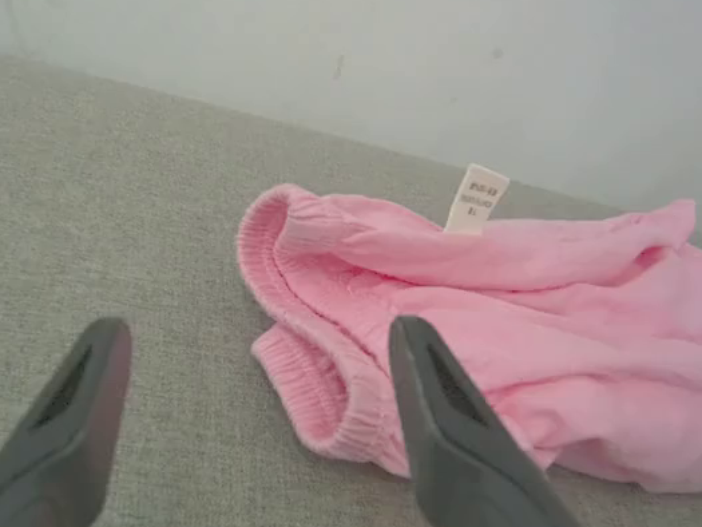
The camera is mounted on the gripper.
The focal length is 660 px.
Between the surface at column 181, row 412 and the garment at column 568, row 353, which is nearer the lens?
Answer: The surface at column 181, row 412 is the nearer one.
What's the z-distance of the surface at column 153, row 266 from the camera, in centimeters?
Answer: It's roughly 24.1 centimeters from the lens.
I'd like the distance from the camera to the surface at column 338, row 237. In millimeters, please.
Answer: I'd say 220 millimeters.
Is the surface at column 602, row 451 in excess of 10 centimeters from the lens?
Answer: yes
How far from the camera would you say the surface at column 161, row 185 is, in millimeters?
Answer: About 292 millimeters.
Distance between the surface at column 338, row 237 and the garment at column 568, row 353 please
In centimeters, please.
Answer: Roughly 8.7 centimeters.
